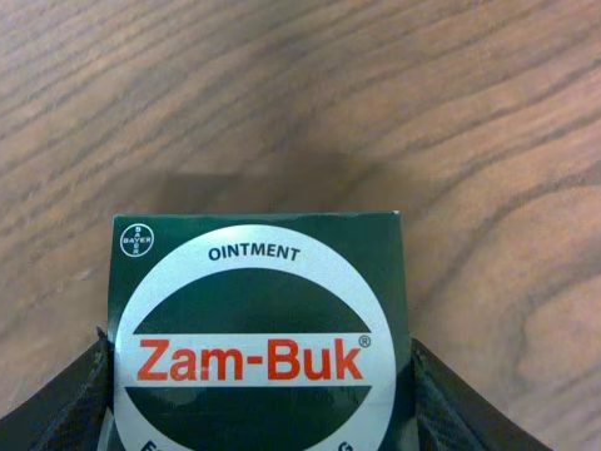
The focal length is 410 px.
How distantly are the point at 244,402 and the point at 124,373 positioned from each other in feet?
0.078

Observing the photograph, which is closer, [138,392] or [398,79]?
[138,392]

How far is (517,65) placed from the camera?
0.419 ft

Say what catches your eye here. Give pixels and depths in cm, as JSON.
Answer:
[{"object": "table", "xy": [55, 113], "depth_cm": 11.8}, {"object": "Zam-Buk pack", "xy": [262, 327], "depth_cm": 7.9}]

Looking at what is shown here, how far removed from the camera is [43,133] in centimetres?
11.7

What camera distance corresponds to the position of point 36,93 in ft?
0.393

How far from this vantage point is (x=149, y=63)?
123 mm

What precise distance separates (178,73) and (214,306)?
79 millimetres

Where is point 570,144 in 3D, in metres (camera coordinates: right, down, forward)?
(0.077, -0.023, 0.123)

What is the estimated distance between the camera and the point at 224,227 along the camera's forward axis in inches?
3.31

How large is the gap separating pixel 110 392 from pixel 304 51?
0.351 feet

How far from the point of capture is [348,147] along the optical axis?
12.0 cm

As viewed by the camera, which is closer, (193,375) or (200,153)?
(193,375)

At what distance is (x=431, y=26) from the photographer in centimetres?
13.0

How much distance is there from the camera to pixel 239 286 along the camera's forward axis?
0.266ft

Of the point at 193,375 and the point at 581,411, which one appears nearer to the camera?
the point at 193,375

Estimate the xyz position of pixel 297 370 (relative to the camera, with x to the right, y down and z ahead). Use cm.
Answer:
(-0.1, 2.8, 7.8)
